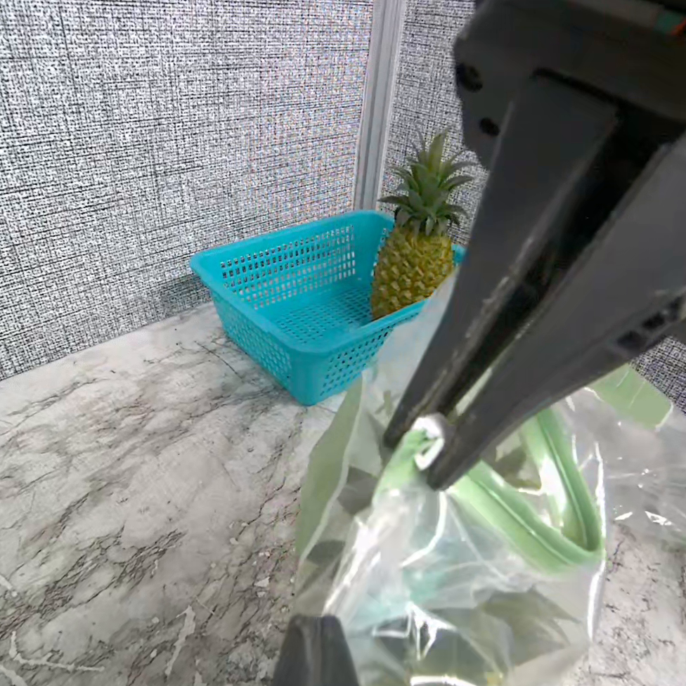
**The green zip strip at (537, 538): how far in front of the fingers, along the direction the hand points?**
2.8 cm.

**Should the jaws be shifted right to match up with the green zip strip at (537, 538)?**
Yes.

